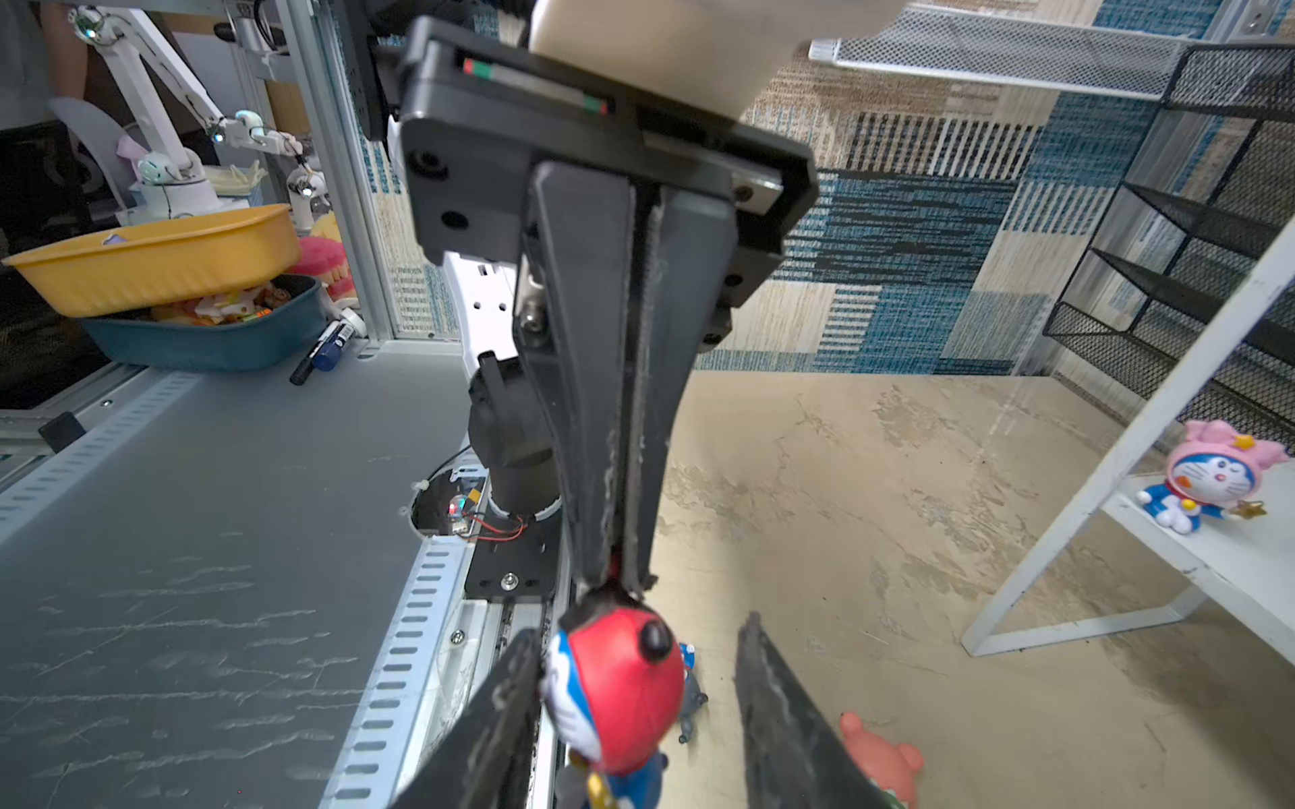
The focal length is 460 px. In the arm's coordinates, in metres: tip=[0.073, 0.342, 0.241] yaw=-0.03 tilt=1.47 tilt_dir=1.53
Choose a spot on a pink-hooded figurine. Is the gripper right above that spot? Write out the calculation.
Pink-hooded figurine: pixel (1180, 498)
Where the gripper would land: (635, 658)
Gap right in the image ≈ 0.274 m
Gap up in the image ≈ 0.108 m
Image right, in the arm's axes = (cos(yaw), sin(yaw)) = (cos(-0.03), sin(-0.03)) = (1.000, -0.030)
Image up, in the arm's axes = (-sin(yaw), cos(yaw)) = (0.030, 1.000)
Move = gap right * image right + gap up * image up = 0.274 * (1.000, -0.030) + 0.108 * (0.030, 1.000) = (0.277, 0.100) m
Target = tip + move = (0.073, 0.342) + (0.277, 0.100) = (0.350, 0.442) m
Distance to move = sqrt(0.277^2 + 0.100^2) = 0.294 m
Lined up (within 0.02 m)? 0.294 >= 0.02, so no
